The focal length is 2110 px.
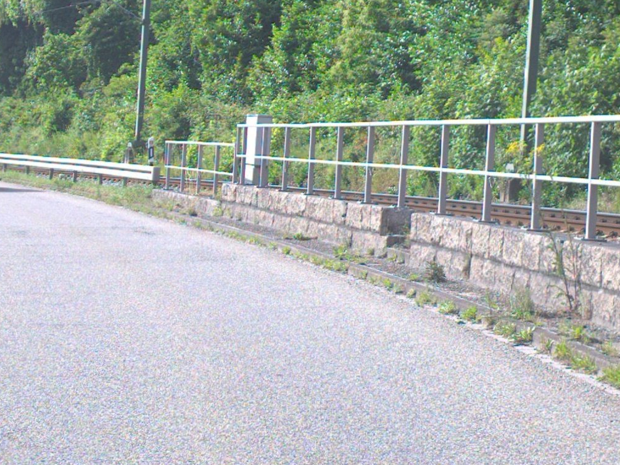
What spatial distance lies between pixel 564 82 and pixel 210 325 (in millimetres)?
26506

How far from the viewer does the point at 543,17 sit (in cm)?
5372

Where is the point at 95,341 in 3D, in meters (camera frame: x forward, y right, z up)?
(16.18, -1.64, -0.83)

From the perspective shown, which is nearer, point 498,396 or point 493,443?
point 493,443

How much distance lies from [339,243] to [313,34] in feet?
142

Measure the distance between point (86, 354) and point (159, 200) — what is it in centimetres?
2792

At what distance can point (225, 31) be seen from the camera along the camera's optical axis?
75.7m

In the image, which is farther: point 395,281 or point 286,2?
point 286,2

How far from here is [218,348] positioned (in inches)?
616

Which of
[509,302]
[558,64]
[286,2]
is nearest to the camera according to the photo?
[509,302]

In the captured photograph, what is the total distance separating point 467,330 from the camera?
56.1 feet

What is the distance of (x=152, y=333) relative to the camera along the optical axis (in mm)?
16680

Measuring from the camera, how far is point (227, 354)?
50.0 ft

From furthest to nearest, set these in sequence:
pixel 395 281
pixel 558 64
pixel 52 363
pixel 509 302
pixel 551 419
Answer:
pixel 558 64, pixel 395 281, pixel 509 302, pixel 52 363, pixel 551 419

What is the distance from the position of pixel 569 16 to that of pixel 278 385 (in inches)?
1627

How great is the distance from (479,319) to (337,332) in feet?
5.41

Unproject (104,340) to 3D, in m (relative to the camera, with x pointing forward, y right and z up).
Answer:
(16.11, -1.57, -0.82)

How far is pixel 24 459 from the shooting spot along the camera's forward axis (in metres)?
10.2

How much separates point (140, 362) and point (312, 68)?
2213 inches

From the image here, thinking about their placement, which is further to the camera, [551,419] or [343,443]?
[551,419]

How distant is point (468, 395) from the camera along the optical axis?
12900 mm

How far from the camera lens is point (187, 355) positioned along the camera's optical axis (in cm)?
1511

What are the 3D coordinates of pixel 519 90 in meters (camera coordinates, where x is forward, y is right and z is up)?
(46.25, 4.58, 3.08)
